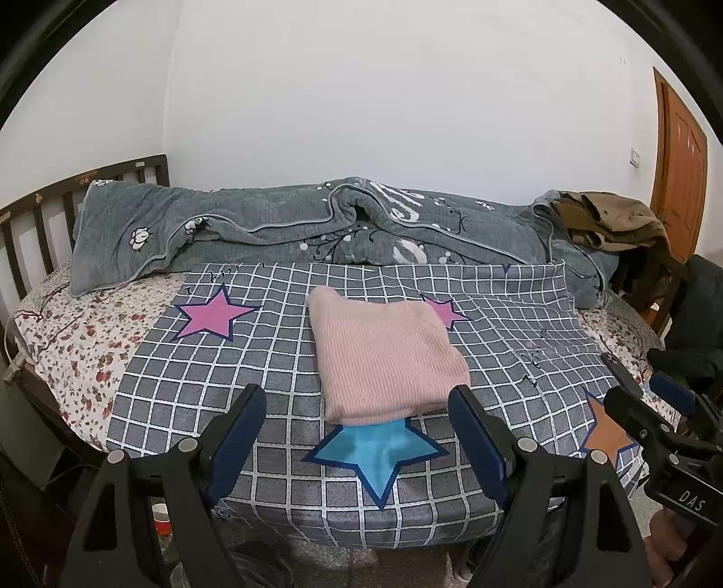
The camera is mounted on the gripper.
1. Of point (483,222) and point (285,125), which one is farther from the camera?
point (285,125)
2. Of point (406,128) and point (213,343), which one is farther from the camera?
point (406,128)
3. Of point (448,468) and point (190,349), which one is farther from the camera?
point (190,349)
4. Point (285,125) to point (446,357), how far? Give it in cm. Round it.
101
5. Depth reading at point (446,357)? Give it in cm. Round it.
36
6. how far away is point (448,468) from point (483,222)
Give it in cm. Round it.
70
